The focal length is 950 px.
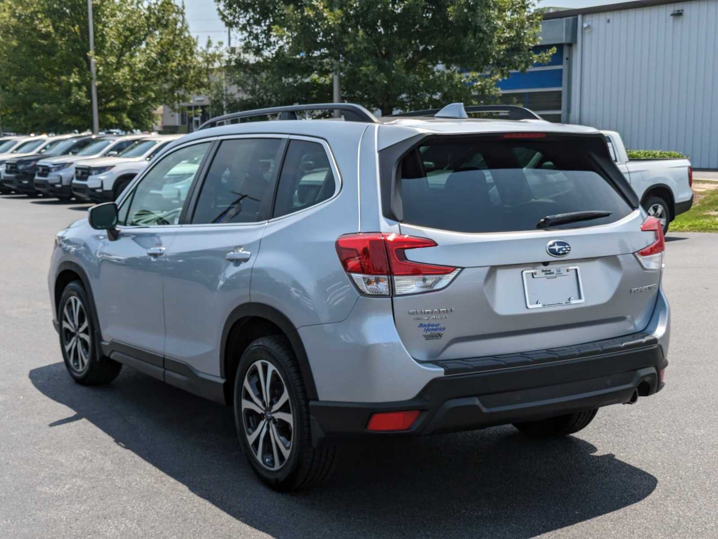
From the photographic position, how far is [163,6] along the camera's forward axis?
128 ft

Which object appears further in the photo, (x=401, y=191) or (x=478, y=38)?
(x=478, y=38)

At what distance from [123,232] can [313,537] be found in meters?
2.66

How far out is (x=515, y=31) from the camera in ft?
81.9

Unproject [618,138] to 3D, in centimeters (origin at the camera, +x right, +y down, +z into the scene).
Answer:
(400, -201, 1466)

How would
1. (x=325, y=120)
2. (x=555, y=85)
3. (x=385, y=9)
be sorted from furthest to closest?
1. (x=555, y=85)
2. (x=385, y=9)
3. (x=325, y=120)

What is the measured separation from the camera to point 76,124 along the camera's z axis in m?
39.2

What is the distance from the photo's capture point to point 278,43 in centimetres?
2545

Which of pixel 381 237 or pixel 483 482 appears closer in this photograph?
pixel 381 237

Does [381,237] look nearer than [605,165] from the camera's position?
Yes

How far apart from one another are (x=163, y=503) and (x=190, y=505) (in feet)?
0.42

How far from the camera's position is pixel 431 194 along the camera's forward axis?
13.4 feet

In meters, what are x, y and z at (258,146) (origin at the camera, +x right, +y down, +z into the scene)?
(-0.52, -0.63, 4.90)

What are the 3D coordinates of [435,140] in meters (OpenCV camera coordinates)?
(0.33, -0.56, 4.11)

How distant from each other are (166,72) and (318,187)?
36595 mm

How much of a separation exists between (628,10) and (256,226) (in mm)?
31299

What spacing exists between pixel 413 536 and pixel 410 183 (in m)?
1.49

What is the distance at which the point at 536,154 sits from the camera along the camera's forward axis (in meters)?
4.48

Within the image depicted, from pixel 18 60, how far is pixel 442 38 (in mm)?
20479

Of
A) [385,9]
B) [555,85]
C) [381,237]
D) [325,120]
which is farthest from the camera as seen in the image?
[555,85]

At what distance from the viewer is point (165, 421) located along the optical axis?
18.7 feet

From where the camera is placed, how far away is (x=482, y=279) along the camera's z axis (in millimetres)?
3957

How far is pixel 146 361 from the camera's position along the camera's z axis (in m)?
5.57
